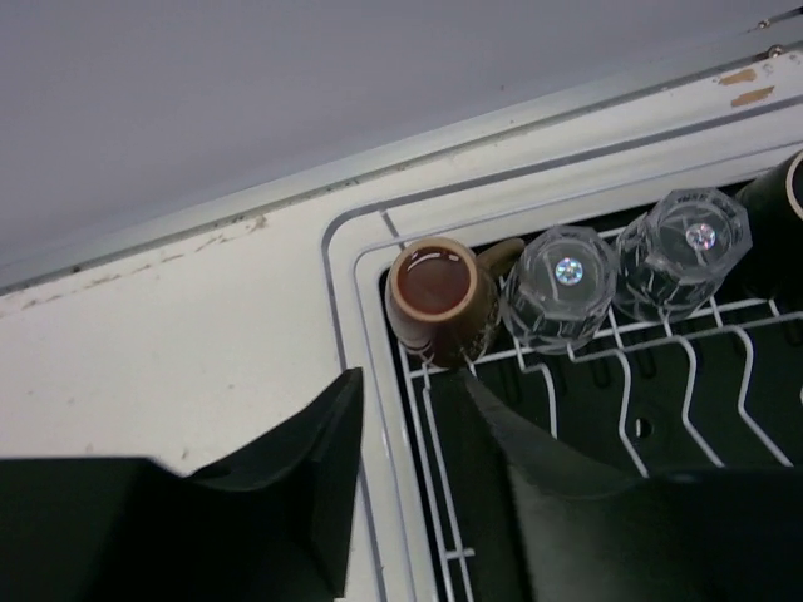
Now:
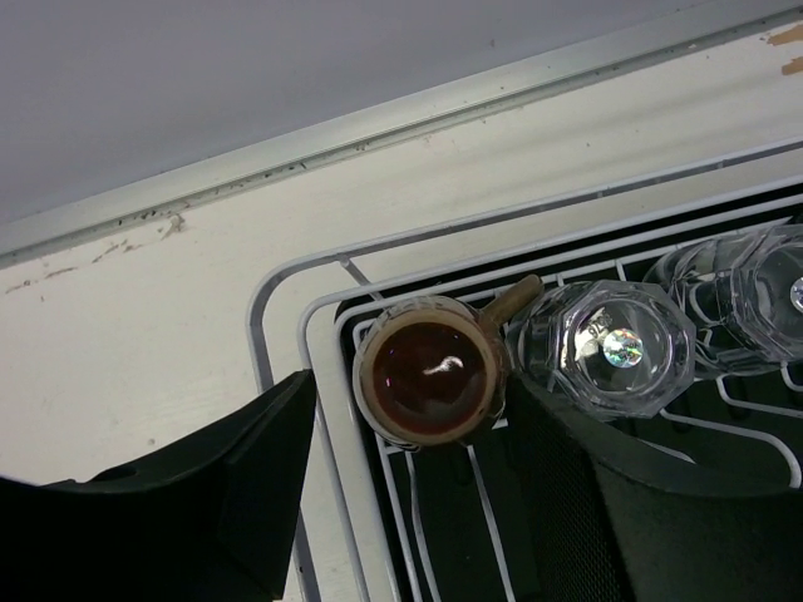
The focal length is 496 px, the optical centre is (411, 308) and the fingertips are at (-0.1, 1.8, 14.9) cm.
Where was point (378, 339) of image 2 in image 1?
[401, 256]
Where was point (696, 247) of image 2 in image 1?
[637, 219]
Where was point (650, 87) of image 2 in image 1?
[627, 118]
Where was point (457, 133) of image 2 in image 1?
[475, 154]
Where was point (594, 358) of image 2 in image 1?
[548, 278]
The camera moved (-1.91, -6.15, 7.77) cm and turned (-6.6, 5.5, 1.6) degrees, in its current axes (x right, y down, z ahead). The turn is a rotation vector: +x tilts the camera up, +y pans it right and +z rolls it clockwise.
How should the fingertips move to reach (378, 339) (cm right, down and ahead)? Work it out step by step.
Match in image 1: (401, 256)
Lens distortion: small
Corrected for the turn = (401, 256) rotated by (6.6, -5.5, -1.6) degrees = (350, 198)
Disparity in y = 198 - 339 = -141 px
Pixels from centre = 198 - 308 = -110 px
Depth = (focal length × move down - pixels from centre × move ahead) / disparity = (496 × (-6.15) - (-110) × 7.77) / (-141) = (-3050.4 - (-854.7)) / (-141) = -2195.7 / (-141) = 15.6 cm
Right of the camera = (x - centre x) × depth / focal length = (378 - 411) × 15.6 / 496 = -1.0 cm
Down from the camera = (y - centre y) × depth / focal length = (339 - 308) × 15.6 / 496 = 1.0 cm
Offset = (right, down, depth) - fingertips = (-1.0, 1.0, 15.6) - (-0.1, 1.8, 14.9) = (-0.9, -0.8, 0.7) cm
Between the fingers? maybe
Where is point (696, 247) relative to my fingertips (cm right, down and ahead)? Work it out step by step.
Match in image 1: (637, 219)
Lens distortion: small
Corrected for the turn = (637, 219) rotated by (6.6, -5.5, -1.6) degrees = (584, 157)
Disparity in x = 584 - 696 = -112 px
Pixels from centre = 584 - 411 = 173 px
Depth = (focal length × move right - pixels from centre × move ahead) / disparity = (496 × (-1.91) - 173 × 7.77) / (-112) = (-947.36 - 1344.21) / (-112) = -2291.57 / (-112) = 20.5 cm
Right of the camera ≈ 12.0 cm
Down from the camera ≈ -2.5 cm
Offset = (right, down, depth) - fingertips = (12.0, -2.5, 20.5) - (-0.1, 1.8, 14.9) = (12.1, -4.3, 5.6) cm
Between the fingers? no
